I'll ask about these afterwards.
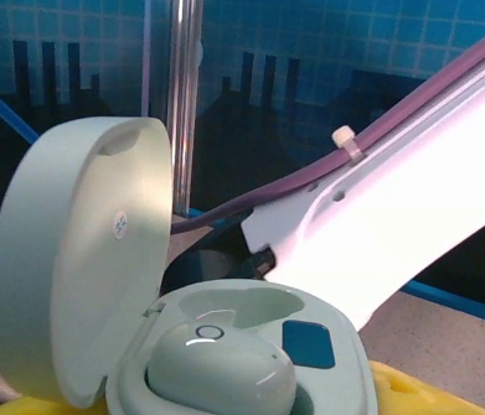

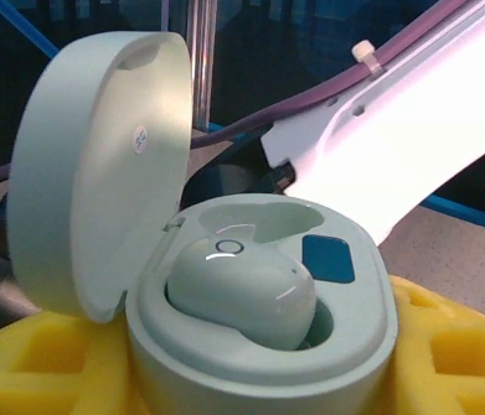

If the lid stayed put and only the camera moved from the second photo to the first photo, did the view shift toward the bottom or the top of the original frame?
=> the top
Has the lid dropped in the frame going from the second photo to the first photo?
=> yes
